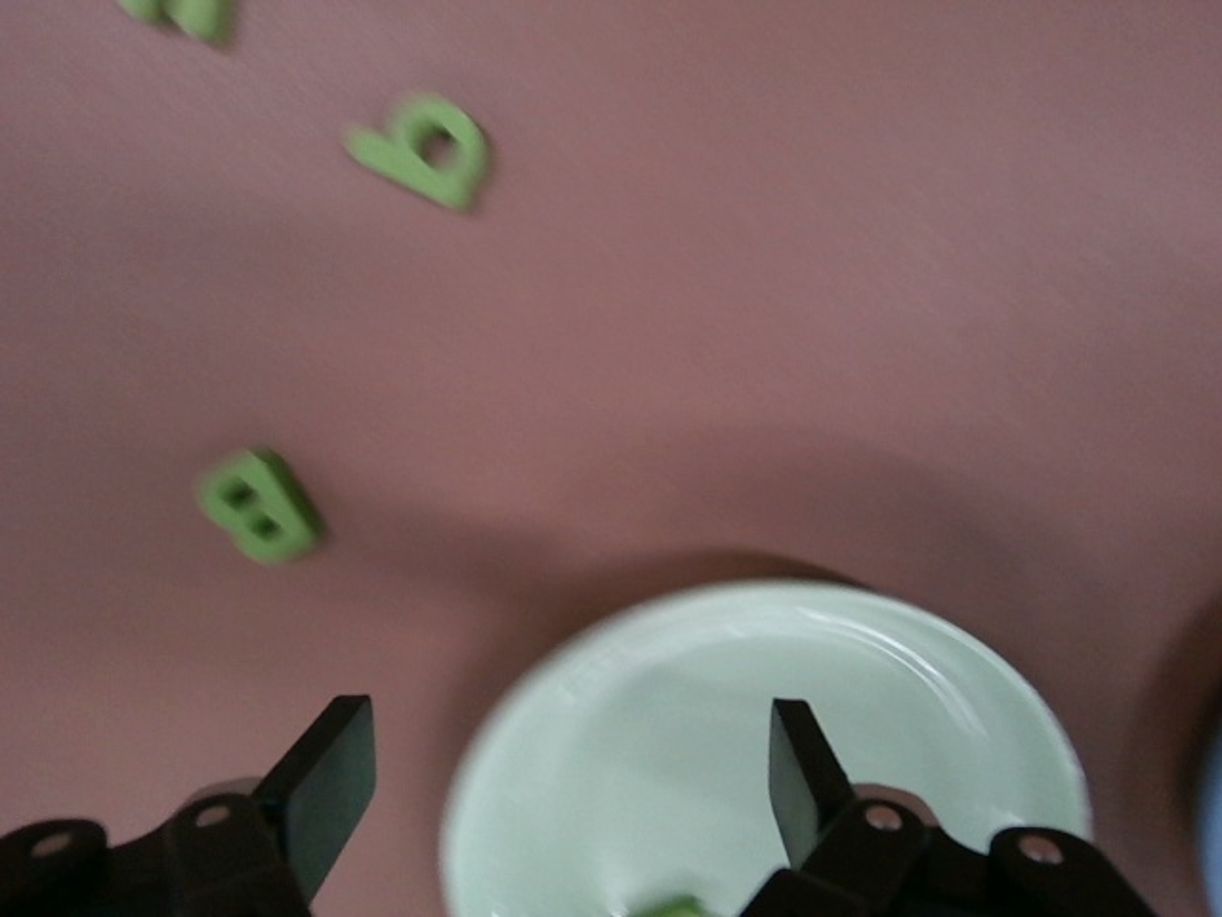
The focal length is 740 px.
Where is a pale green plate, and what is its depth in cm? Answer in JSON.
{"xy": [608, 793], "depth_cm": 24.8}
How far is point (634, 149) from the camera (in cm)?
20.2
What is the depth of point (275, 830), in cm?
11.4
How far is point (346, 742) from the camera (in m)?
0.138
